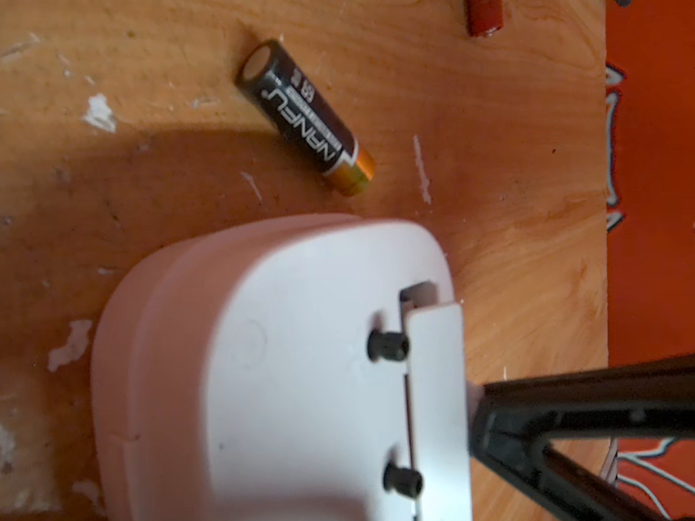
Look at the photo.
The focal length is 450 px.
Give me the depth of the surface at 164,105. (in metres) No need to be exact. 0.10 meters
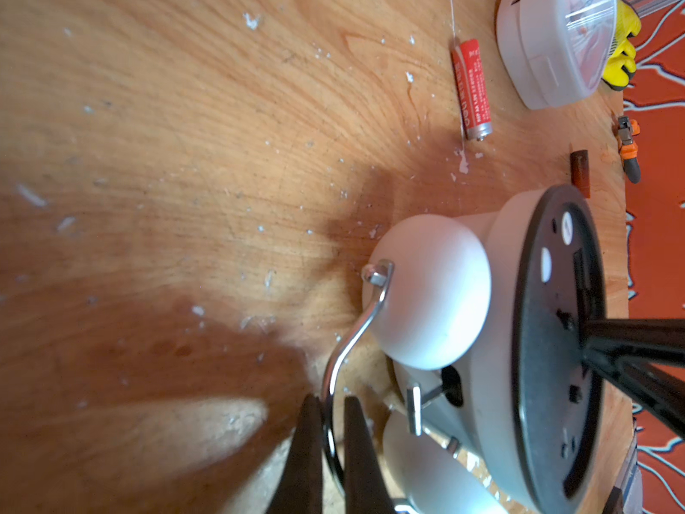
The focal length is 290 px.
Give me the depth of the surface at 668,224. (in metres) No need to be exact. 0.51 meters
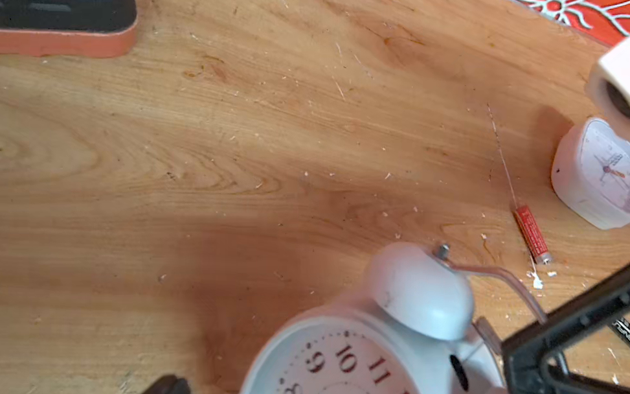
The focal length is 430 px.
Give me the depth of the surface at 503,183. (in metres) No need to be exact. 0.37 meters
